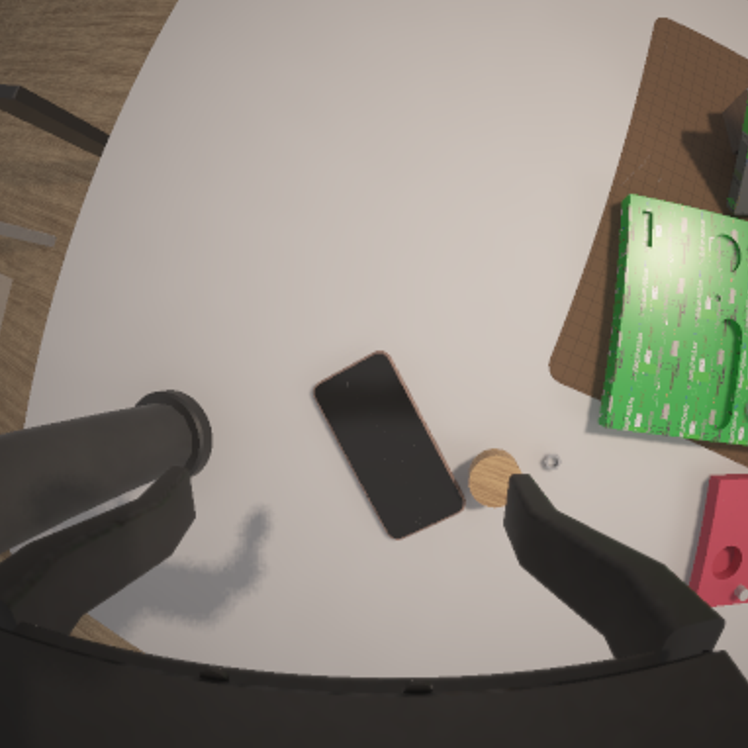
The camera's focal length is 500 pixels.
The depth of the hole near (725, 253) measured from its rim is 0.006 meters.
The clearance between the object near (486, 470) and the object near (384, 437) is 0.010 meters.
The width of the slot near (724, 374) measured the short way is 0.028 meters.
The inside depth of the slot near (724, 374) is 0.010 meters.
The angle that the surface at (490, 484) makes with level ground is 0°.
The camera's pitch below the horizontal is 80°.
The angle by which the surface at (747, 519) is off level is 0°.
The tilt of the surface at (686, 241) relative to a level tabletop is 0°.
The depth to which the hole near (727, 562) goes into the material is 0.016 meters.
